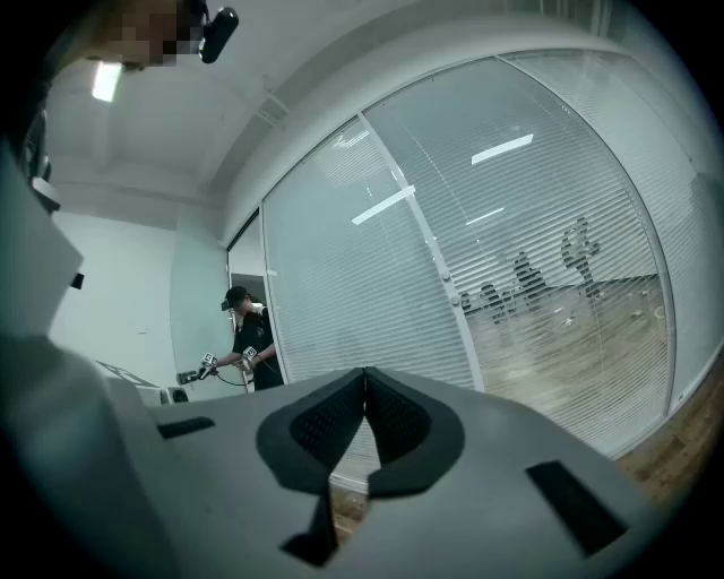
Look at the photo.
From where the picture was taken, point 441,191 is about 65 centimetres away.
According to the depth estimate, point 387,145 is 79 centimetres from the camera.
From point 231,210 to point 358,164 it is 195 centimetres.
